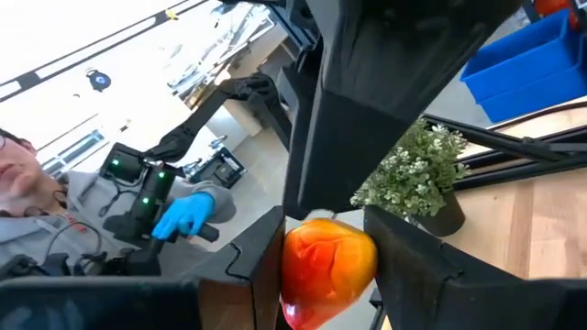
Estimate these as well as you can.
quick check: the spot at (127, 118) or the spot at (308, 291) closer to cam? Answer in a sentence.
I'd say the spot at (308, 291).

What's the depth to the spot at (286, 311)? Round it. Tell me briefly.
Roughly 4 in from the viewpoint.

Is it the spot at (326, 258) or the spot at (224, 50) that's closer to the camera? Answer in a sentence.
Pretty sure it's the spot at (326, 258).

What distance is the spot at (61, 72) from the camera at? Round it. Tell me briefly.
Maybe 114 in.

